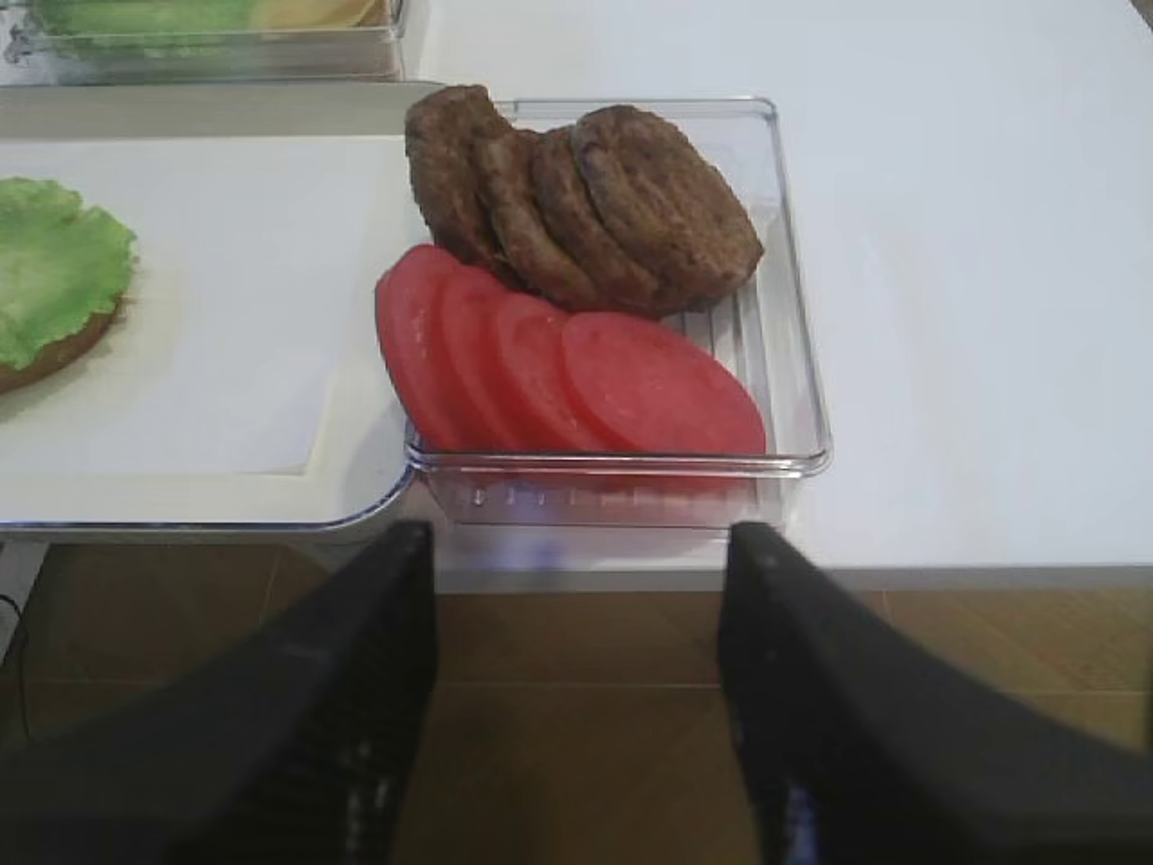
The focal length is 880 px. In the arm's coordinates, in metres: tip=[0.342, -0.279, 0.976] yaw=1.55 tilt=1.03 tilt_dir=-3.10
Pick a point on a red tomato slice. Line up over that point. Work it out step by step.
Red tomato slice: pixel (651, 391)
Going straight down, the gripper lands at: (632, 832)
Error right in the picture ≈ 0.013 m
Error up in the picture ≈ 0.132 m
Picture right, in the arm's axes = (cos(yaw), sin(yaw)) = (cos(1.55), sin(1.55)) = (0.021, 1.000)
Picture up, in the arm's axes = (-sin(yaw), cos(yaw)) = (-1.000, 0.021)
Move = error right × picture right + error up × picture up = 0.013 × (0.021, 1.000) + 0.132 × (-1.000, 0.021) = (-0.132, 0.016) m
New position = tip + move = (0.342, -0.279) + (-0.132, 0.016) = (0.210, -0.263) m
Distance to move = √((-0.132)² + 0.016²) = 0.133 m
Lined up before the move (within 0.02 m)? 0.133 ≥ 0.02, so no
